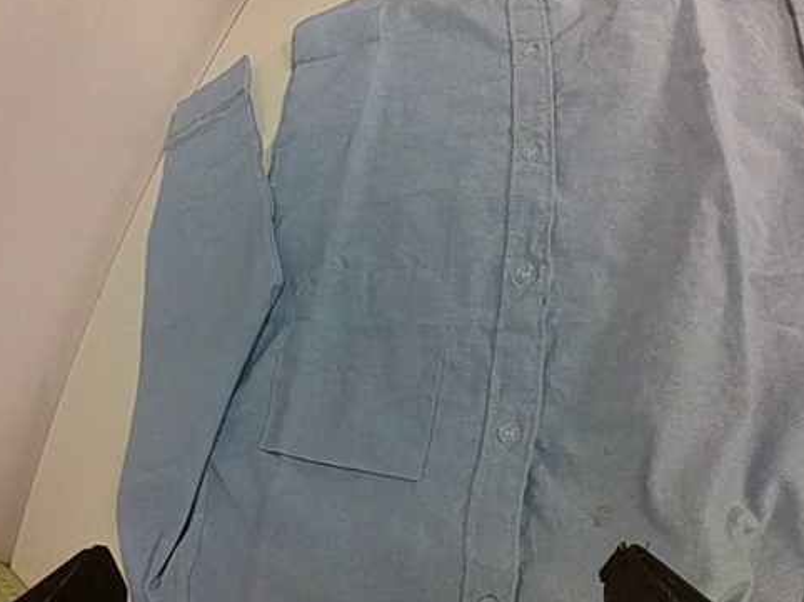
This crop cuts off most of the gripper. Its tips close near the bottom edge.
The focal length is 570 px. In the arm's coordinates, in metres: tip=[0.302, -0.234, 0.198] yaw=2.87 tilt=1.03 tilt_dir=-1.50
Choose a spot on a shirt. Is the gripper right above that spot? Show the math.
Shirt: at (556, 292)
Where the gripper would land: (551, 575)
Offset right in the picture ≈ 0.018 m
Offset up in the picture ≈ 0.146 m
Picture right, in the arm's axes = (cos(yaw), sin(yaw)) = (cos(2.87), sin(2.87)) = (-0.963, 0.268)
Picture up, in the arm's axes = (-sin(yaw), cos(yaw)) = (-0.268, -0.963)
Move = offset right × picture right + offset up × picture up = 0.018 × (-0.963, 0.268) + 0.146 × (-0.268, -0.963) = (-0.056, -0.136) m
Target = tip + move = (0.302, -0.234) + (-0.056, -0.136) = (0.246, -0.370) m
Length of the move = √((-0.056)² + (-0.136)²) = 0.147 m
Lined up (within 0.02 m)? 0.147 ≥ 0.02, so no
